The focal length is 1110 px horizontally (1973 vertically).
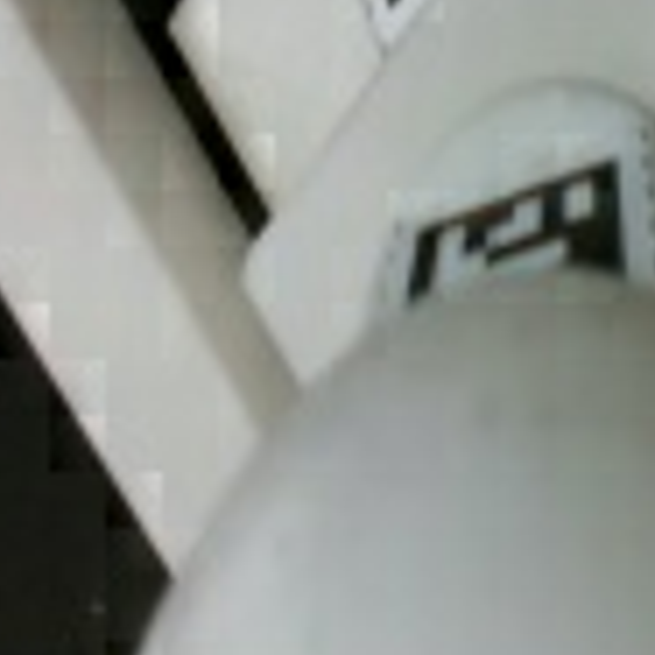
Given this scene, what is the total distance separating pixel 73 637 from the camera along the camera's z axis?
22.7 cm

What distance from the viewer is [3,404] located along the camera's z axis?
216mm

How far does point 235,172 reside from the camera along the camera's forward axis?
20.0cm

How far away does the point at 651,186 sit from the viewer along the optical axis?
0.279 feet

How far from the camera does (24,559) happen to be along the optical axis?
22.4 cm

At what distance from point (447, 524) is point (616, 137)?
0.114 feet

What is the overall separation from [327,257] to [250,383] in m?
0.04

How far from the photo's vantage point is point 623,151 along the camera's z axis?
90mm

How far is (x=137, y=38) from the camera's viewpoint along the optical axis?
7.51 inches

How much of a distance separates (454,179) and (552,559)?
5.8 cm

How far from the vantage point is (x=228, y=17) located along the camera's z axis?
18.4 centimetres

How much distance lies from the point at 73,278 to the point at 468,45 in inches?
2.90

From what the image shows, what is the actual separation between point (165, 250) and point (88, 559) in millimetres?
63

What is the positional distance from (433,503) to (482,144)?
5.6 cm

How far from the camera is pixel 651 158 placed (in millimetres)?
88

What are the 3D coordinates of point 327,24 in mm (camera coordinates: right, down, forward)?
(0, -27, 177)

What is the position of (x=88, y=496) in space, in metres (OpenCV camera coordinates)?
(-0.045, 0.018, 0.219)

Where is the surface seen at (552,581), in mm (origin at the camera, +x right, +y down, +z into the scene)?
(13, 8, 63)
